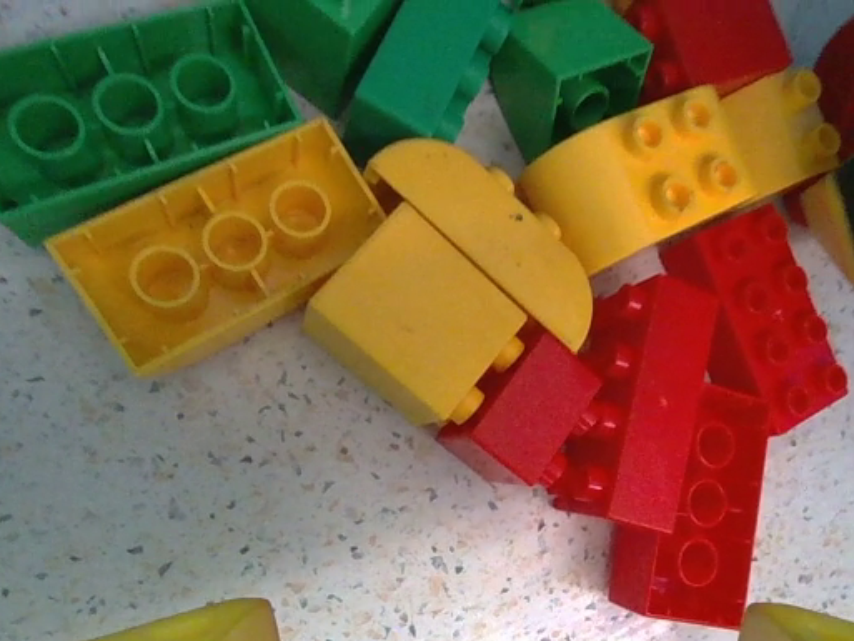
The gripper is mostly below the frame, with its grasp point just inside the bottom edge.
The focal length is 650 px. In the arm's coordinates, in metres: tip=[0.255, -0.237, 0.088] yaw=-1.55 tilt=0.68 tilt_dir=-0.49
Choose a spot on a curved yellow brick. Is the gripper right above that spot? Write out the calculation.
Curved yellow brick: at (470, 203)
Going straight down, the gripper lands at: (395, 563)
Gap right in the picture: about 0.009 m
Gap up in the picture: about 0.084 m
Picture right, in the arm's axes = (cos(yaw), sin(yaw)) = (cos(-1.55), sin(-1.55)) = (0.021, -1.000)
Picture up, in the arm's axes = (-sin(yaw), cos(yaw)) = (1.000, 0.021)
Move = gap right * picture right + gap up * picture up = 0.009 * (0.021, -1.000) + 0.084 * (1.000, 0.021) = (0.084, -0.007) m
Target = tip + move = (0.255, -0.237) + (0.084, -0.007) = (0.339, -0.244) m
Distance to move = sqrt(0.084^2 + (-0.007)^2) = 0.084 m
Lined up (within 0.02 m)? 0.084 >= 0.02, so no
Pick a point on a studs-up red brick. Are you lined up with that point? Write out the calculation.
Studs-up red brick: at (724, 45)
Going straight down, the gripper lands at: (395, 563)
Gap right in the picture: about 0.081 m
Gap up in the picture: about 0.140 m
Picture right, in the arm's axes = (cos(yaw), sin(yaw)) = (cos(-1.55), sin(-1.55)) = (0.021, -1.000)
Picture up, in the arm's axes = (-sin(yaw), cos(yaw)) = (1.000, 0.021)
Move = gap right * picture right + gap up * picture up = 0.081 * (0.021, -1.000) + 0.140 * (1.000, 0.021) = (0.142, -0.078) m
Target = tip + move = (0.255, -0.237) + (0.142, -0.078) = (0.397, -0.315) m
Distance to move = sqrt(0.142^2 + (-0.078)^2) = 0.162 m
Lined up (within 0.02 m)? 0.162 >= 0.02, so no
